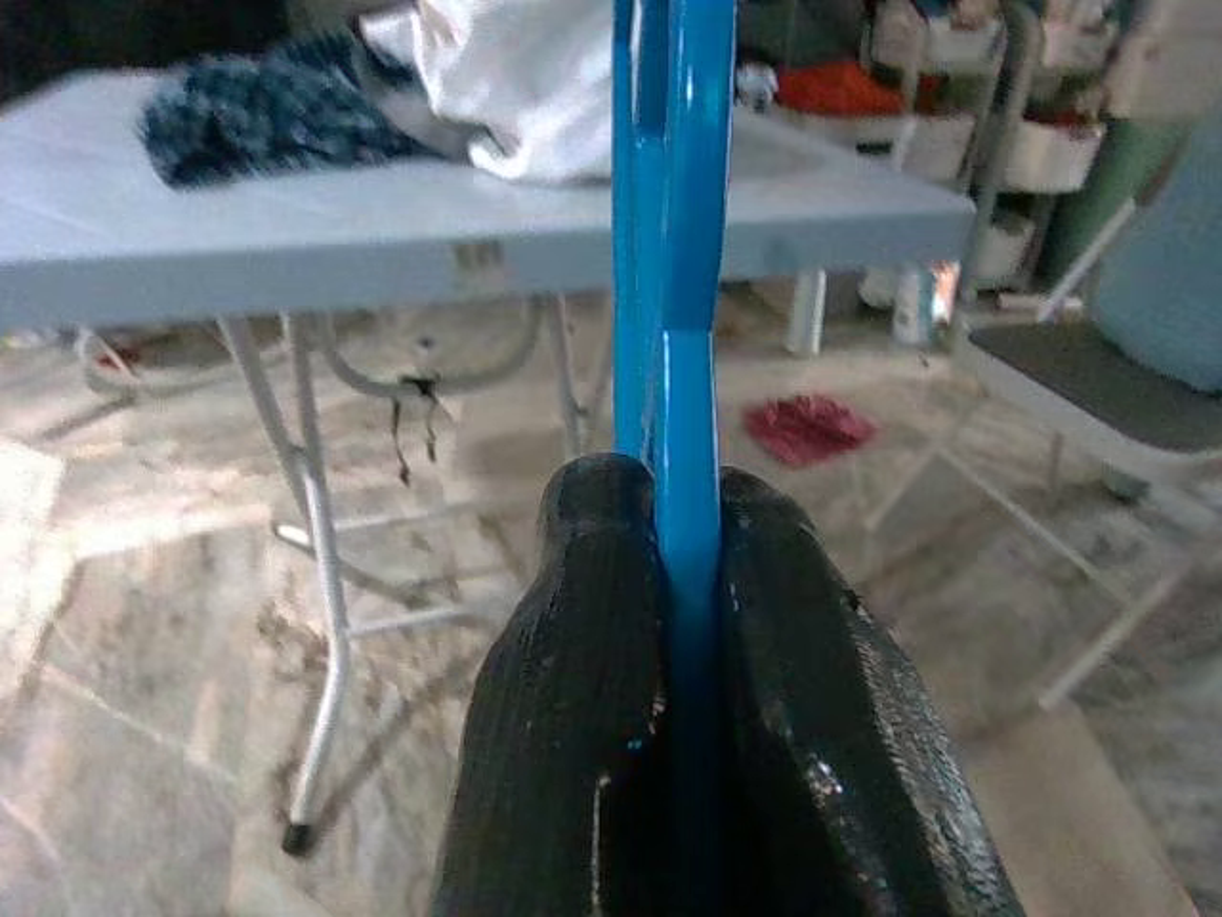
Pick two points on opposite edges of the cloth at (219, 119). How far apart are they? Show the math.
Actual span ≈ 15.4 cm
Opposite edges: (140, 132), (365, 96)
Apparent span = √((365 - 140)² + (132 - 96)²) = 228 px
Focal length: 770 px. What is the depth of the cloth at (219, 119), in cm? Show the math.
Depth = focal length · actual span / apparent span = 770 · 15.4 / 228 = 52.0 cm
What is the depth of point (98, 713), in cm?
98.6
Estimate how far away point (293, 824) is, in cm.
85.2
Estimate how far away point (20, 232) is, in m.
0.42
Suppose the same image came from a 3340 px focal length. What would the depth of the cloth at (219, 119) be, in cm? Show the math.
Depth = focal length · actual span / apparent span = 3340 · 15.4 / 228 = 225.6 cm
